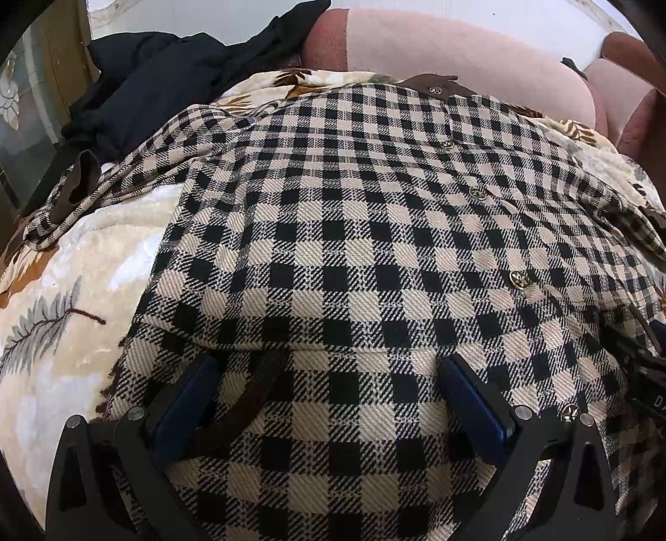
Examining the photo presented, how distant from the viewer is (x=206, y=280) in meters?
0.13

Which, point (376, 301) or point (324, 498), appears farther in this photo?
point (376, 301)

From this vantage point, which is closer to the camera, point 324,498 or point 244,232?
point 324,498

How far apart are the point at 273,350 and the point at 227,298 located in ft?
0.13

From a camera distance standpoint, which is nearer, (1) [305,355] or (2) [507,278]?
(1) [305,355]

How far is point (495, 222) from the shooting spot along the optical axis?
0.499ft

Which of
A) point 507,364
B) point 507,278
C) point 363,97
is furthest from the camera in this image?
point 363,97

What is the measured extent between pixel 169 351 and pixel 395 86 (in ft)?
1.14

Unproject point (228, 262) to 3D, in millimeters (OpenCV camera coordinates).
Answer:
(-57, -5, 137)

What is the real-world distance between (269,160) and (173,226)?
0.297 ft

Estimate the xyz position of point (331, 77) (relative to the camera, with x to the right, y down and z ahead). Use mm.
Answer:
(-2, -340, 373)

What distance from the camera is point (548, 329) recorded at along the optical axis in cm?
10.2

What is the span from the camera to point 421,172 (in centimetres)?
19.1

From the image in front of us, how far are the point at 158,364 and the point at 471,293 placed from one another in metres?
0.15

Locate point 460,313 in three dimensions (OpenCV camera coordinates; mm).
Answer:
(62, 21, 116)

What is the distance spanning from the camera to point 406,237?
0.468 feet

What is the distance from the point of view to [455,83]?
0.928ft

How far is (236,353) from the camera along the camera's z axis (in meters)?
0.11

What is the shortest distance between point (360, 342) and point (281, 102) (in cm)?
27.1

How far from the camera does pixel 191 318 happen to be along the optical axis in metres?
0.11

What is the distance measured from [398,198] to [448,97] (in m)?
0.22

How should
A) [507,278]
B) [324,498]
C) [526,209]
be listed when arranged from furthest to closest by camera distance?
1. [526,209]
2. [507,278]
3. [324,498]

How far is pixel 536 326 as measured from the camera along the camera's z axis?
0.344ft
